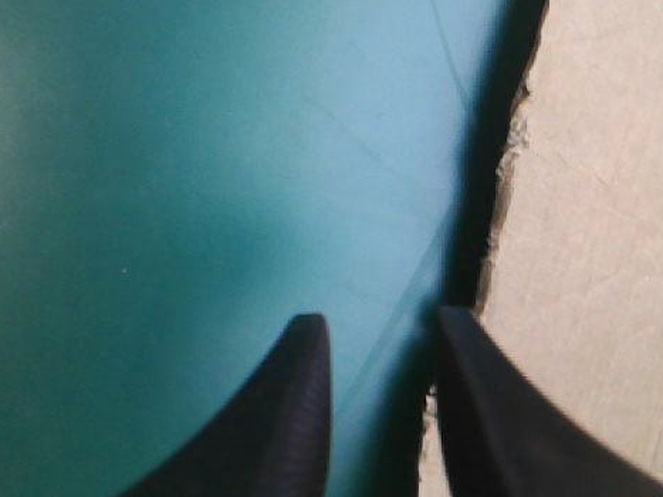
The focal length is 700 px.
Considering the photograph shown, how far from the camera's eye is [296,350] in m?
0.104

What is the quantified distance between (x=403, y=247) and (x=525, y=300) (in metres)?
0.045

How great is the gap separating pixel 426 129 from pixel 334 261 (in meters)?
0.049

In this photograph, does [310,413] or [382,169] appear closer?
[310,413]

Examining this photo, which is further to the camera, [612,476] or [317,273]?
[317,273]

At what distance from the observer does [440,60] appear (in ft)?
0.691

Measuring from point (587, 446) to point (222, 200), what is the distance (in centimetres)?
14.1

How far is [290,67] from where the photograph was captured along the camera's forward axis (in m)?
0.200

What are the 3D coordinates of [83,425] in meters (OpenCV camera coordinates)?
(-0.067, 0.047, 0.202)

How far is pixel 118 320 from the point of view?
20.0 cm

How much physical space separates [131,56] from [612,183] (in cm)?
16.1

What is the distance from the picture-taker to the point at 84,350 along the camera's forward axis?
19.9cm

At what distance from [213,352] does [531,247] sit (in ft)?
0.339

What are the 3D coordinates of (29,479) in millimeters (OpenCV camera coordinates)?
(-80, 61, 201)

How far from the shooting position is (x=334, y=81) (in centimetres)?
20.3

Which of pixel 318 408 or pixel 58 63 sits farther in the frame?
pixel 58 63

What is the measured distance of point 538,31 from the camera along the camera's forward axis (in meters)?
0.212

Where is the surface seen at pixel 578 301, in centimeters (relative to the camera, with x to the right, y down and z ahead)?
(8.4, 1.8, 23.8)

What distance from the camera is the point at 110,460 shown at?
20.6 centimetres

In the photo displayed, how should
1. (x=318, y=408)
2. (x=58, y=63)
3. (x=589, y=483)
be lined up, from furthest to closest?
(x=58, y=63), (x=318, y=408), (x=589, y=483)

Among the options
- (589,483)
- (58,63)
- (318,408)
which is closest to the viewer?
(589,483)

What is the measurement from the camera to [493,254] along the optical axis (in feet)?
0.704

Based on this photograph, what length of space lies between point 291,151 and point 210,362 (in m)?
0.065
